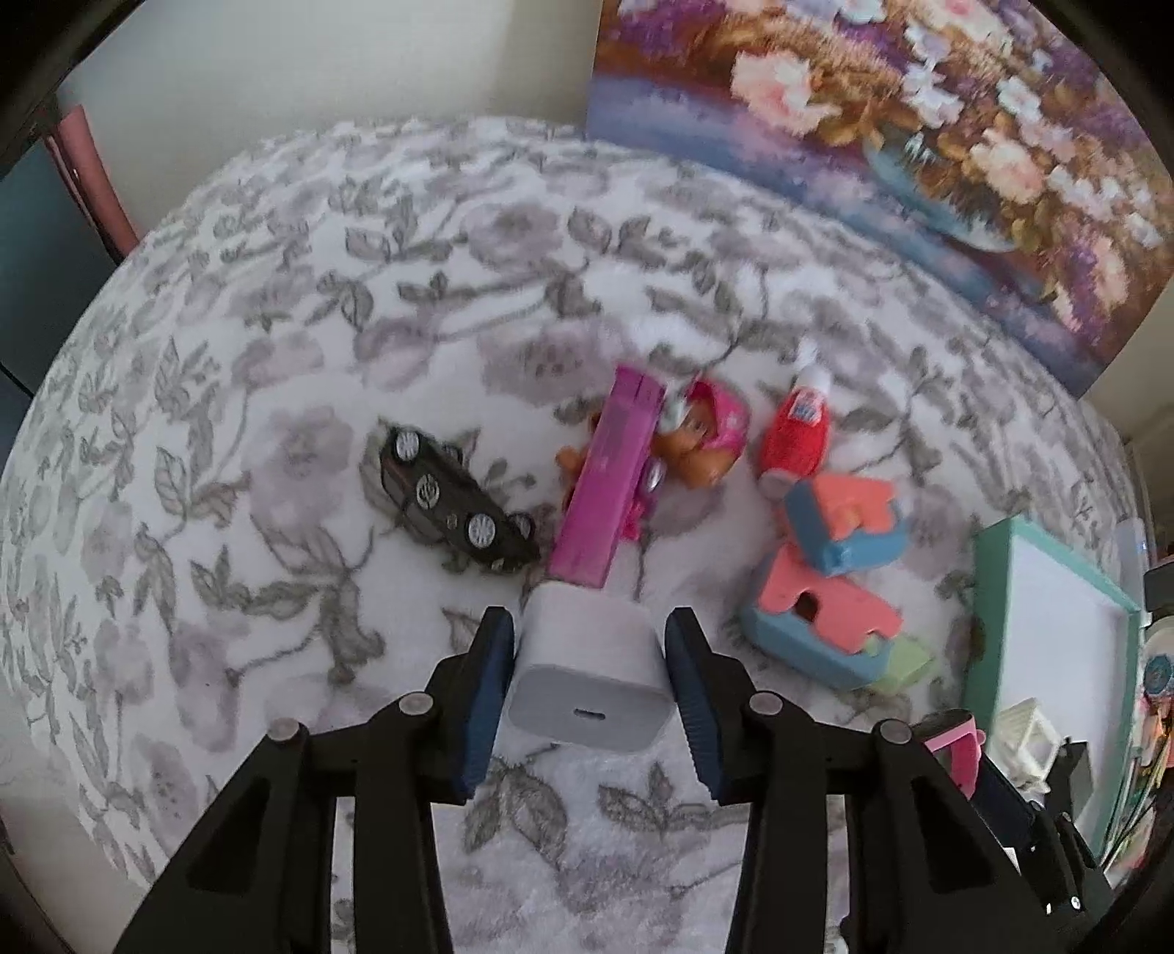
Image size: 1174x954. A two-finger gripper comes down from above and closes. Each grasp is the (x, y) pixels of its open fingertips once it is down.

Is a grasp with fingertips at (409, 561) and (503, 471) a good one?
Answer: Yes

